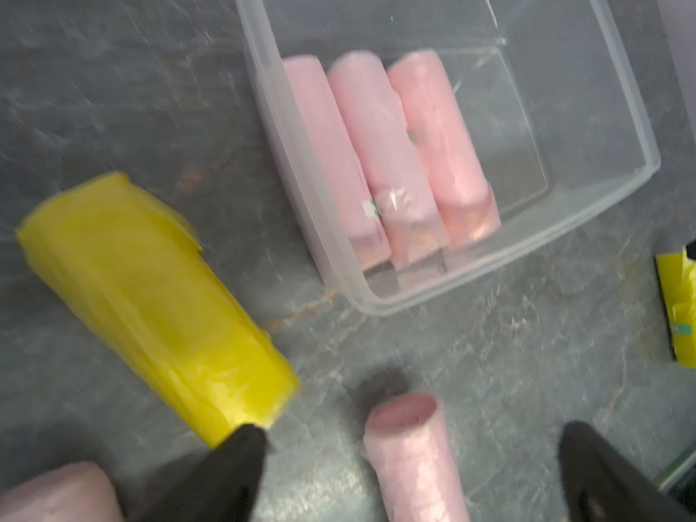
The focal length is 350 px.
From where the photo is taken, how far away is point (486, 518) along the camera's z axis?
0.876 feet

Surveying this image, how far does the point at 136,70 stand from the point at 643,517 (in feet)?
0.966

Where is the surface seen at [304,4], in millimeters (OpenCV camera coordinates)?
(-32, -187, 272)

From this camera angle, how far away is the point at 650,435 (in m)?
0.336

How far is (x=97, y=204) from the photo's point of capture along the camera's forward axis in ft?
0.586

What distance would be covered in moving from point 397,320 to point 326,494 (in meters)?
0.114

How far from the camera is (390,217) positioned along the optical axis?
220 millimetres

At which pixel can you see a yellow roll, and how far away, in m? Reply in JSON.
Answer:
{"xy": [153, 299], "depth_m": 0.179}

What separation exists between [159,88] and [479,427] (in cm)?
32.0

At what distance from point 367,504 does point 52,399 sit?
0.186m

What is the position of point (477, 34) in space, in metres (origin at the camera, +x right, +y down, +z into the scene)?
(0.131, -0.215, 0.326)

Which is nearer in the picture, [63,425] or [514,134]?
[63,425]

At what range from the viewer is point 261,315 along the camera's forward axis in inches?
9.31

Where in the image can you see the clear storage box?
[620, 63]

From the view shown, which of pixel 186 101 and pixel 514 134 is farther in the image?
pixel 514 134

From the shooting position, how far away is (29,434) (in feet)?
0.656

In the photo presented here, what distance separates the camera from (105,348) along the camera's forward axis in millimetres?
212

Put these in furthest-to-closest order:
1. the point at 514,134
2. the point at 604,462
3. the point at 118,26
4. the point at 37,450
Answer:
the point at 514,134 > the point at 118,26 > the point at 37,450 > the point at 604,462

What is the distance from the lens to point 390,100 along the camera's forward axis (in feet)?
0.755
